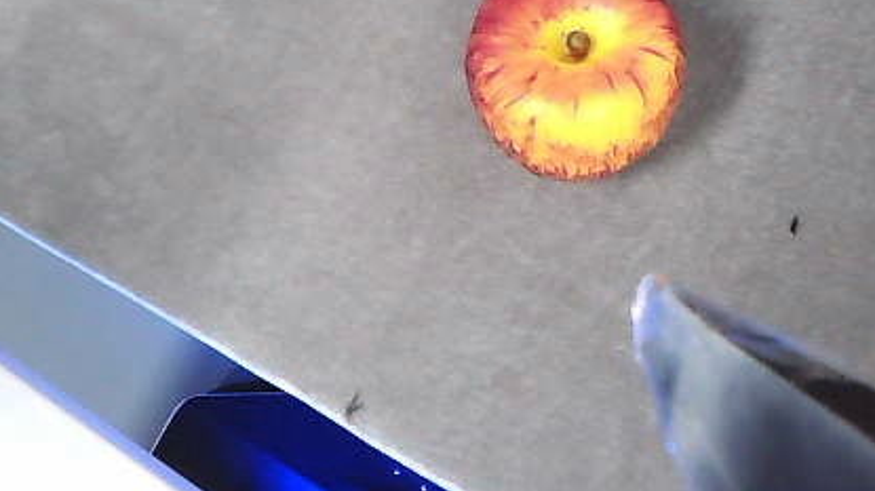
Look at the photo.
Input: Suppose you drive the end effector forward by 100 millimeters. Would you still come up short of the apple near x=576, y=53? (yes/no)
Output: Yes
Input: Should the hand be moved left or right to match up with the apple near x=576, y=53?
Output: Right!
